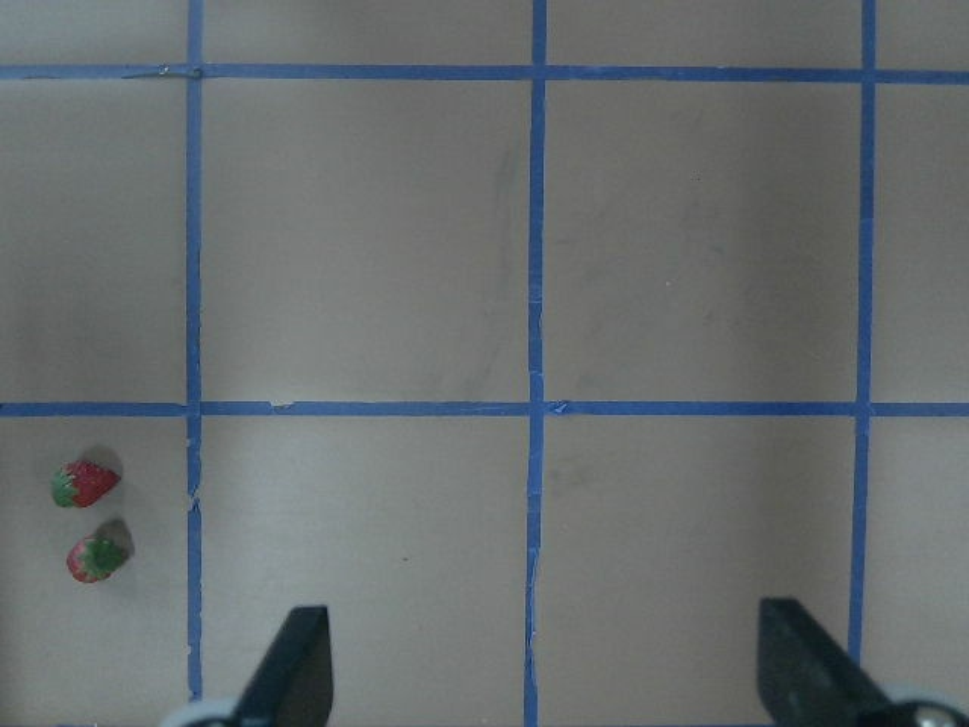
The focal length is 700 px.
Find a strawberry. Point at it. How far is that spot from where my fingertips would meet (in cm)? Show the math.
Where the fingertips would meet: pixel (539, 618), depth ≈ 16.0 cm
Strawberry: pixel (79, 483), depth ≈ 47.5 cm
Forward = object depth − fingertip depth = 47.5 − 16.0 = 31.5 cm
Right of the fingertips ≈ -28.8 cm
Down from the fingertips ≈ 2.2 cm
Distance = √(forward² + right² + down²) = √(31.5² + (-28.8)² + 2.2²) = 42.7 cm
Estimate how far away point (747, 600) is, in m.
0.511
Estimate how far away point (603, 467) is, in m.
0.505
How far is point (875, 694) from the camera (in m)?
0.111
